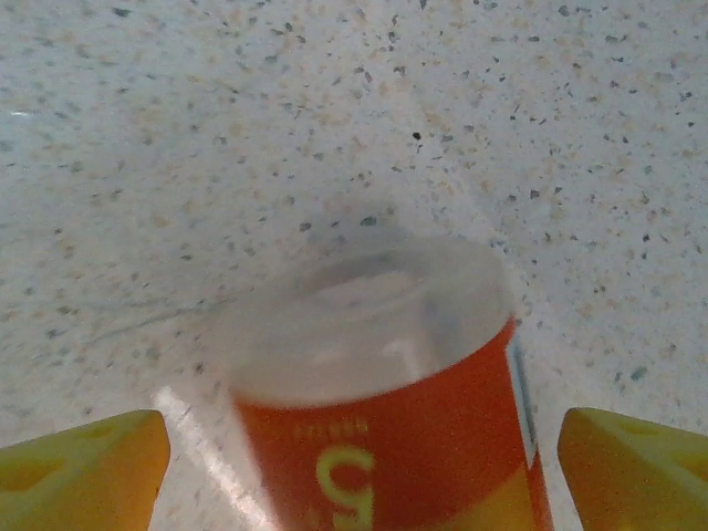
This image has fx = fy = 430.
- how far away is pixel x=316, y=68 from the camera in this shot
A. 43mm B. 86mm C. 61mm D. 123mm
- D. 123mm
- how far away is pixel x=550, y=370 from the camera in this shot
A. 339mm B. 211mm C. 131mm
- C. 131mm
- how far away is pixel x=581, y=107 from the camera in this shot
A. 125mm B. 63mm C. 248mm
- A. 125mm
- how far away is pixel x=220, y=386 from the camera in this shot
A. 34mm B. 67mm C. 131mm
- C. 131mm
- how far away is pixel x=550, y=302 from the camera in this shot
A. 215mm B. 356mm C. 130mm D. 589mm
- C. 130mm
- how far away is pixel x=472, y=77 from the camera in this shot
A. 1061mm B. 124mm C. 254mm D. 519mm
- B. 124mm
